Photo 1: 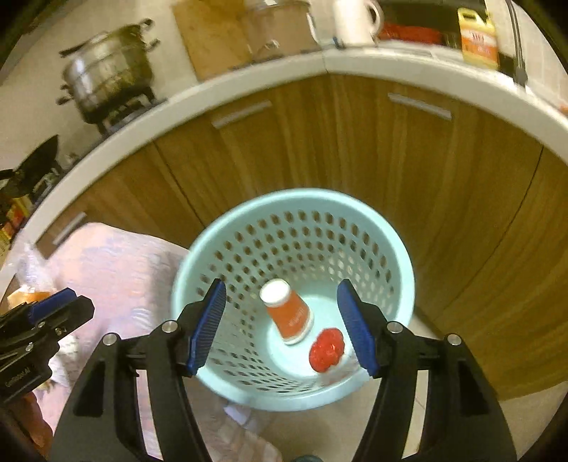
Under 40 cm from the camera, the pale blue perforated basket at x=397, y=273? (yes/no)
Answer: Yes
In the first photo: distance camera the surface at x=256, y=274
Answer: Relative to the camera, the surface at x=256, y=274 sits at a depth of 37.2 cm.
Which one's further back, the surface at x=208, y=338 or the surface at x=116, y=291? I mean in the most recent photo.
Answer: Measured from the camera, the farther of the surface at x=208, y=338 and the surface at x=116, y=291 is the surface at x=116, y=291.
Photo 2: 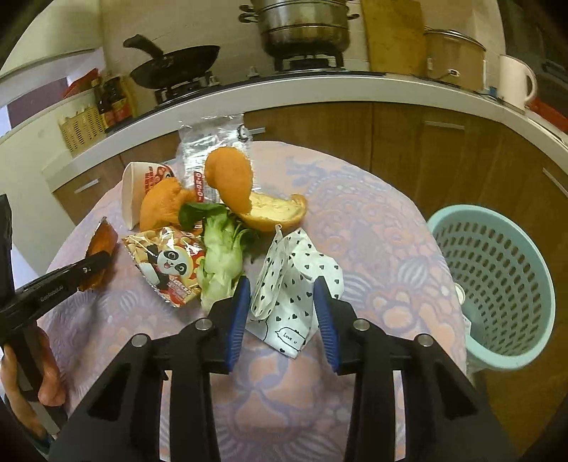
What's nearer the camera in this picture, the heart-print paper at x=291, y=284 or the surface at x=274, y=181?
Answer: Of the surface at x=274, y=181 and the heart-print paper at x=291, y=284, the one nearer the lens is the heart-print paper at x=291, y=284.
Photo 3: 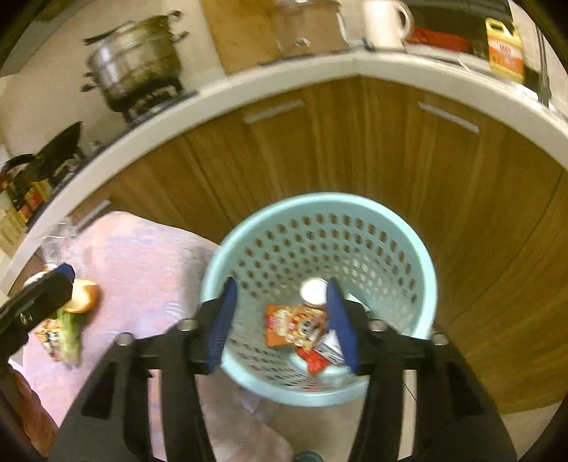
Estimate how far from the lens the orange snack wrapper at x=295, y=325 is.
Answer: The distance from the camera to the orange snack wrapper at x=295, y=325 is 37.0 cm.
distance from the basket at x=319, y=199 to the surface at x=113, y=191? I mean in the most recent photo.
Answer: The vector from the basket at x=319, y=199 to the surface at x=113, y=191 has a length of 44.4 cm.
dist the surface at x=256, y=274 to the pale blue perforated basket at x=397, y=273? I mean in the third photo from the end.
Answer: The pale blue perforated basket at x=397, y=273 lies at a distance from the surface at x=256, y=274 of about 24.2 cm.
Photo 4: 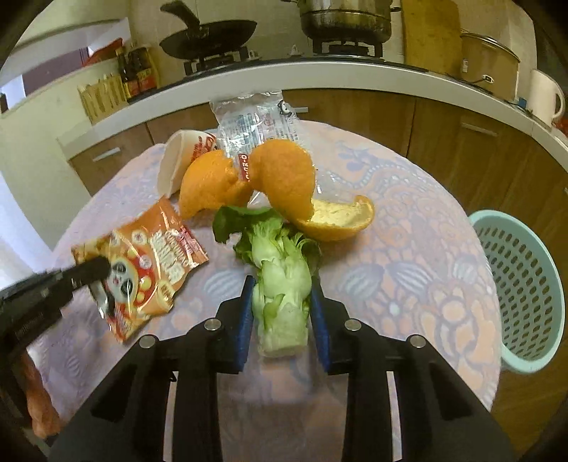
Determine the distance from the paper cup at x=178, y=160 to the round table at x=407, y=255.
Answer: The straight-line distance between the paper cup at x=178, y=160 and the round table at x=407, y=255 is 22.6 cm.
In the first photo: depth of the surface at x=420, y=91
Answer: By my estimate, the surface at x=420, y=91 is 27.8 cm from the camera.
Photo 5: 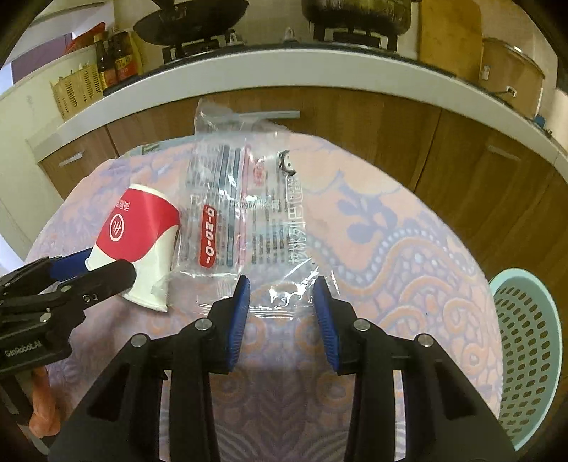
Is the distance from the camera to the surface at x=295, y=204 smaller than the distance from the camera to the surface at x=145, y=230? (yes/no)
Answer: No
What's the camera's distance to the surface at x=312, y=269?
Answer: The range from the camera to the surface at x=312, y=269 is 13.8 cm.
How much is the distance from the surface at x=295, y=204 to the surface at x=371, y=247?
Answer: A straight line from the surface at x=295, y=204 to the surface at x=371, y=247 would be 6.8 cm long.
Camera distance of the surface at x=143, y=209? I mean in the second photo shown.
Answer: The z-distance from the camera to the surface at x=143, y=209 is 19.4 cm.
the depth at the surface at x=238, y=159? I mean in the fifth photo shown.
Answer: The estimated depth of the surface at x=238, y=159 from the camera is 20.0 cm.
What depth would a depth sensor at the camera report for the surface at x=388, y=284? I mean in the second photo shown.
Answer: By my estimate, the surface at x=388, y=284 is 14.9 cm from the camera.
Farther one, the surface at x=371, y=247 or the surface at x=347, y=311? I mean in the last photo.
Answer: Between the surface at x=371, y=247 and the surface at x=347, y=311, the one lying at greater depth is the surface at x=371, y=247.
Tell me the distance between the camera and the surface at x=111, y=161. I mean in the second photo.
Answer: The surface at x=111, y=161 is at a depth of 40.8 cm.
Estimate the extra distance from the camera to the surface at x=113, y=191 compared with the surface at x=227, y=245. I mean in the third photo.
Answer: Taking the surface at x=227, y=245 as the reference, the surface at x=113, y=191 is farther away by 8.5 cm.
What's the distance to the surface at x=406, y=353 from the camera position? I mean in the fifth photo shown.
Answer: Relative to the camera, the surface at x=406, y=353 sits at a depth of 6.3 cm.
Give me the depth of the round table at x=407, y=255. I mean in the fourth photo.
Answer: From where the picture was taken, the round table at x=407, y=255 is about 15.4 cm away.
